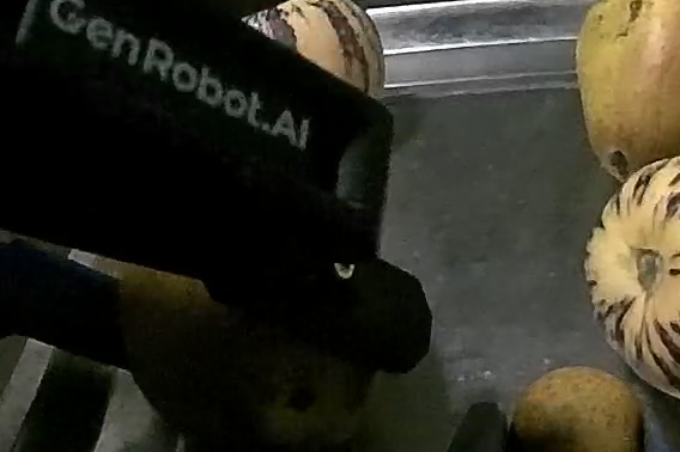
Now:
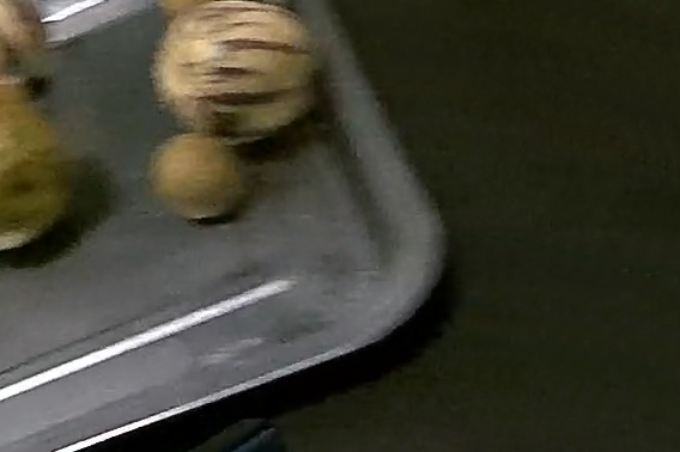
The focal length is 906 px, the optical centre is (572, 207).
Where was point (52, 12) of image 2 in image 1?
[383, 43]
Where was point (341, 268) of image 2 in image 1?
out of view
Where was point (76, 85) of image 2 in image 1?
[404, 173]
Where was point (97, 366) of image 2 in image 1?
out of view
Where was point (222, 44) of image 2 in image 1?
out of view
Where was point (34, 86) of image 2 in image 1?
hidden
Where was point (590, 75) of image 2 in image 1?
out of view
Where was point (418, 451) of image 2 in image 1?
out of view
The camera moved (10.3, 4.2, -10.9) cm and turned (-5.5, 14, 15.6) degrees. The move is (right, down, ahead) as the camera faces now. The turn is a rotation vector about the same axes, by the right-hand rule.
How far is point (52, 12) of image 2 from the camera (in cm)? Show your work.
Match in image 1: (383, 43)
Lens distortion: too large to triangulate
Depth ≈ 40.2 cm
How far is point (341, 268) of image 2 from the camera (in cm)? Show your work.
Match in image 1: out of view, so can't triangulate
Depth ≈ 26.4 cm
